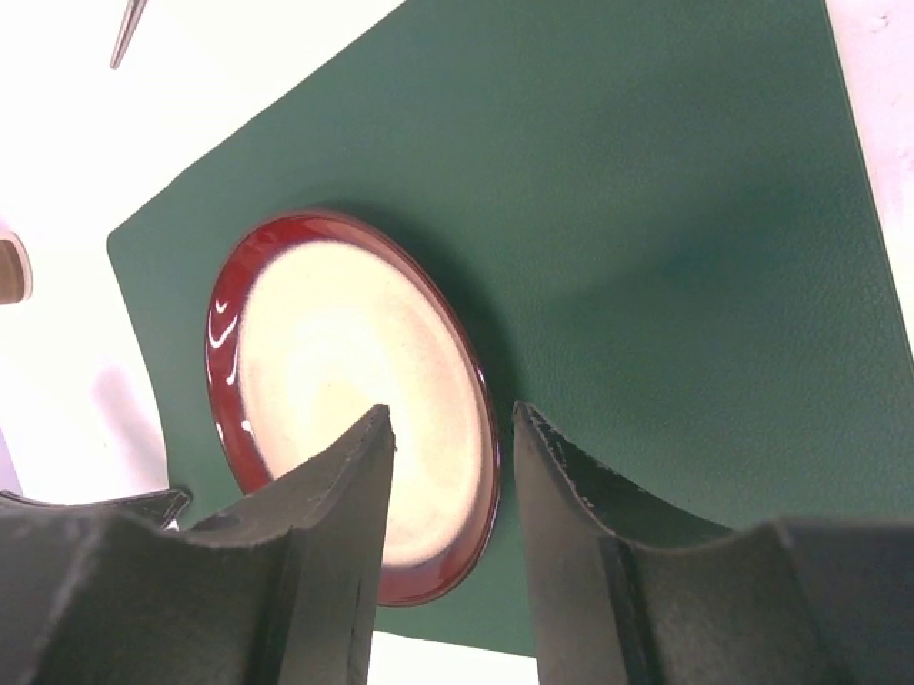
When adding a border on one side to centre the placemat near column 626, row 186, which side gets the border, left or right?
right
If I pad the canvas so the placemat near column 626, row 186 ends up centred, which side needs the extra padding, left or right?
right
